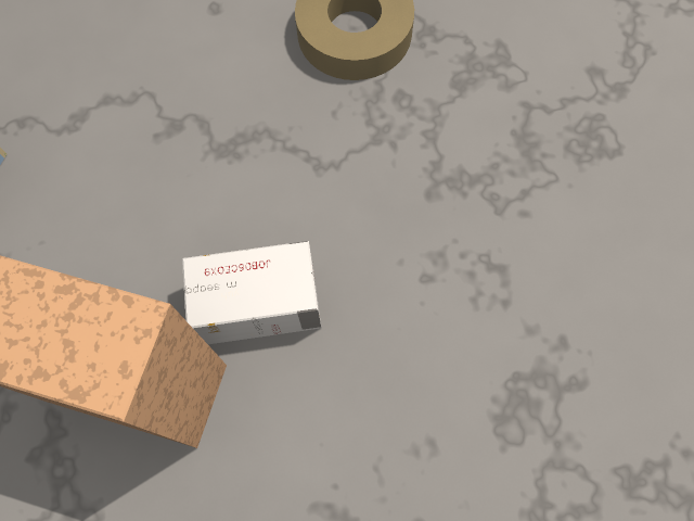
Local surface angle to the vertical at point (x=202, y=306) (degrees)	90°
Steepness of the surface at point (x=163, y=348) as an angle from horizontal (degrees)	90°
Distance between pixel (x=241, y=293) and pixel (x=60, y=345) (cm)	9.9 cm
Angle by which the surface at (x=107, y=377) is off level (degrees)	0°
